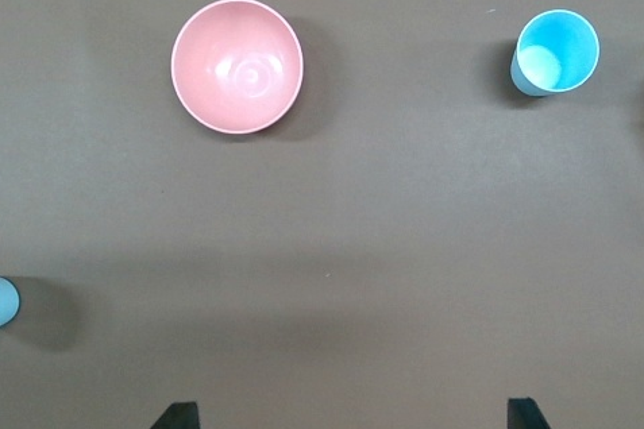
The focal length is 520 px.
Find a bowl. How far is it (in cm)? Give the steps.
Pixel: (235, 53)
Endpoints: (172, 66), (303, 66)
Span in the image = 303 − 172 = 131 px
True span ≈ 13.3 cm
Depth = focal length × true span ÷ span in the image = 520 × 13.3 ÷ 131 = 52.8 cm
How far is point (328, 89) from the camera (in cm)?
57.1
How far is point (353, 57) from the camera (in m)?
0.57
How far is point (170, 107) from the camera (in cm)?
57.8
